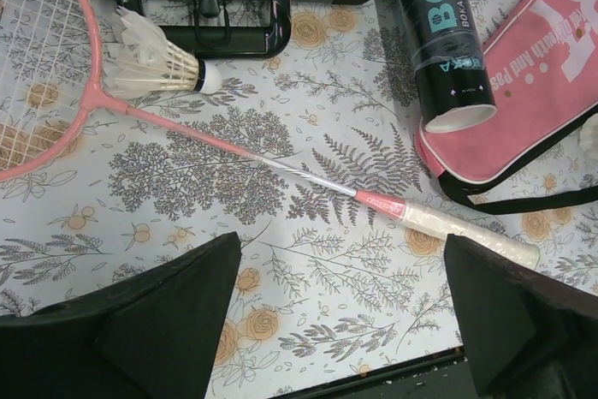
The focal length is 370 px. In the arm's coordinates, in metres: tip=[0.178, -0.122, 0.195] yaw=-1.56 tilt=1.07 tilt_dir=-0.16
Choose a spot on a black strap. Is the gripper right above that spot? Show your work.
Black strap: pixel (581, 193)
Spot straight below the gripper: (279, 253)
Gap right in the picture ≈ 0.358 m
Gap up in the picture ≈ 0.072 m
Picture right, in the arm's axes = (cos(yaw), sin(yaw)) = (cos(-1.56), sin(-1.56)) = (0.011, -1.000)
Picture up, in the arm's axes = (-sin(yaw), cos(yaw)) = (1.000, 0.011)
Move = gap right × picture right + gap up × picture up = 0.358 × (0.011, -1.000) + 0.072 × (1.000, 0.011) = (0.076, -0.357) m
Target = tip + move = (0.178, -0.122) + (0.076, -0.357) = (0.254, -0.479) m
Length of the move = √(0.076² + (-0.357)²) = 0.365 m
Lined up (within 0.02 m)? 0.365 ≥ 0.02, so no
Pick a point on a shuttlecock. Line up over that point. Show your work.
Shuttlecock: pixel (157, 61)
Spot straight below the gripper: (279, 253)
Gap right in the picture ≈ -0.101 m
Gap up in the picture ≈ 0.140 m
Picture right, in the arm's axes = (cos(yaw), sin(yaw)) = (cos(-1.56), sin(-1.56)) = (0.011, -1.000)
Picture up, in the arm's axes = (-sin(yaw), cos(yaw)) = (1.000, 0.011)
Move = gap right × picture right + gap up × picture up = -0.101 × (0.011, -1.000) + 0.140 × (1.000, 0.011) = (0.139, 0.103) m
Target = tip + move = (0.178, -0.122) + (0.139, 0.103) = (0.317, -0.019) m
Length of the move = √(0.139² + 0.103²) = 0.173 m
Lined up already (within 0.02 m)? 0.173 ≥ 0.02, so no
